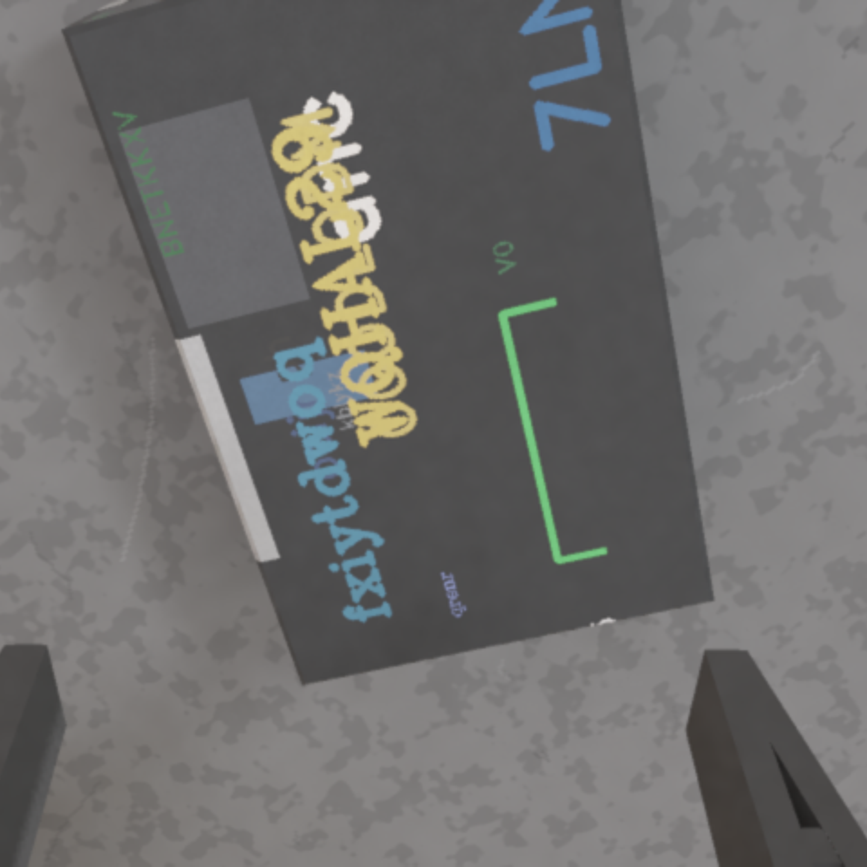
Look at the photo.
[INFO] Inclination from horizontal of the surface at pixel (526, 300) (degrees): 0 degrees
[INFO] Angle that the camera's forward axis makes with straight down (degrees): 27 degrees
